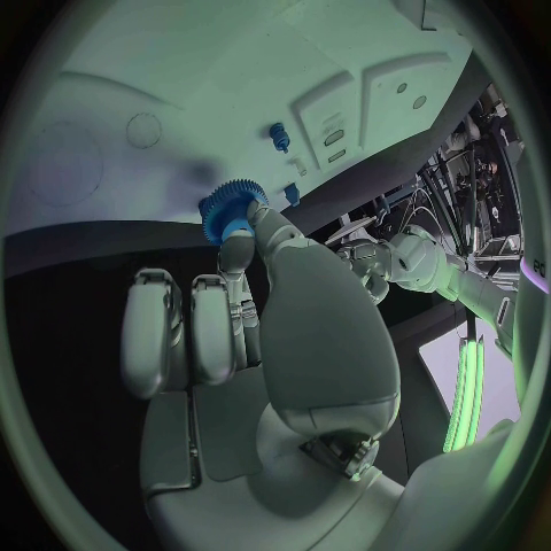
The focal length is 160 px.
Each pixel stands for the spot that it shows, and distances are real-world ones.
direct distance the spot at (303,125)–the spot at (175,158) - 11.0 centimeters.
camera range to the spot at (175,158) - 9.4 centimeters.
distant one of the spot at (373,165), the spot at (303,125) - The spot at (373,165).
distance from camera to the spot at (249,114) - 9.0 centimeters.
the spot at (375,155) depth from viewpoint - 20.4 centimeters.
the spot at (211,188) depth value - 15.0 centimeters.
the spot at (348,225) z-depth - 141.6 centimeters.
